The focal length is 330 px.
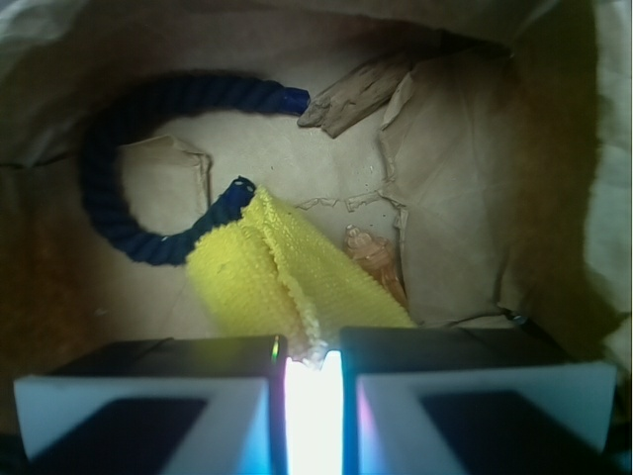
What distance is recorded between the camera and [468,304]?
186 mm

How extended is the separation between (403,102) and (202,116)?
0.111 m

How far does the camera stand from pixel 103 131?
0.171 metres

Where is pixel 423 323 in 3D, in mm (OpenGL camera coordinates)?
(71, -47, -186)

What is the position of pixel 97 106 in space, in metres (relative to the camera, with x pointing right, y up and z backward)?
(-0.105, 0.070, -0.161)

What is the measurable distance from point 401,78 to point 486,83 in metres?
0.046

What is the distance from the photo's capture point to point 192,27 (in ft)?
0.466

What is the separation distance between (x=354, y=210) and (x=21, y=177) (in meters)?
0.183

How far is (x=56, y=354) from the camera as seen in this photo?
16.9cm

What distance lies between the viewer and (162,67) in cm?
15.9

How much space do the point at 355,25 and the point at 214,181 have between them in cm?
11.1

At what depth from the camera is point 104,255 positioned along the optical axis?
0.621 feet

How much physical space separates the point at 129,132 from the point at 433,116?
16.8 cm

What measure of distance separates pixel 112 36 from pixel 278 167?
98mm

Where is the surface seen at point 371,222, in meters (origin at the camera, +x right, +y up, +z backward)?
(0.040, 0.011, -0.186)

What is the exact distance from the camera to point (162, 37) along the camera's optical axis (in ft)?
0.463

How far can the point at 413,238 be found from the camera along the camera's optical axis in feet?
0.606

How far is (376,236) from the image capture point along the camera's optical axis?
0.186m
